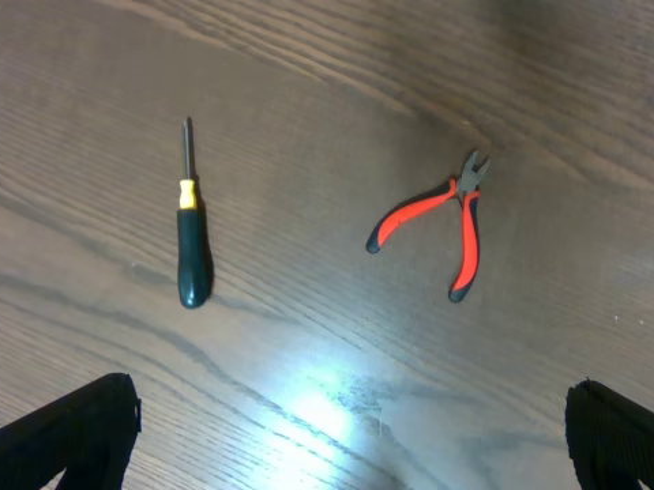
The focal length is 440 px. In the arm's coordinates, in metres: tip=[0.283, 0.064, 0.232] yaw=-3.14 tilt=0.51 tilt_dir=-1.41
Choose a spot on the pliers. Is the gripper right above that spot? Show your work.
Pliers: at (461, 188)
Going straight down, the gripper lands at: (380, 306)
Offset right in the picture ≈ 0.059 m
Offset up in the picture ≈ 0.089 m
Picture right, in the arm's axes = (cos(yaw), sin(yaw)) = (cos(-3.14), sin(-3.14)) = (-1.000, -0.002)
Picture up, in the arm's axes = (-sin(yaw), cos(yaw)) = (0.002, -1.000)
Move = offset right · picture right + offset up · picture up = 0.059 · (-1.000, -0.002) + 0.089 · (0.002, -1.000) = (-0.059, -0.089) m
New position = tip + move = (0.283, 0.064) + (-0.059, -0.089) = (0.224, -0.025) m
Distance to move = √((-0.059)² + (-0.089)²) = 0.107 m
Lined up (within 0.02 m)? 0.107 ≥ 0.02, so no
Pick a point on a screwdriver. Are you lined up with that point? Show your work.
Screwdriver: at (194, 279)
Going straight down, the gripper lands at: (380, 306)
Offset right in the picture ≈ -0.141 m
Offset up in the picture ≈ 0.018 m
Picture right, in the arm's axes = (cos(yaw), sin(yaw)) = (cos(-3.14), sin(-3.14)) = (-1.000, -0.002)
Picture up, in the arm's axes = (-sin(yaw), cos(yaw)) = (0.002, -1.000)
Move = offset right · picture right + offset up · picture up = -0.141 · (-1.000, -0.002) + 0.018 · (0.002, -1.000) = (0.141, -0.018) m
New position = tip + move = (0.283, 0.064) + (0.141, -0.018) = (0.424, 0.046) m
Distance to move = √(0.141² + (-0.018)²) = 0.142 m
Lined up (within 0.02 m)? 0.142 ≥ 0.02, so no
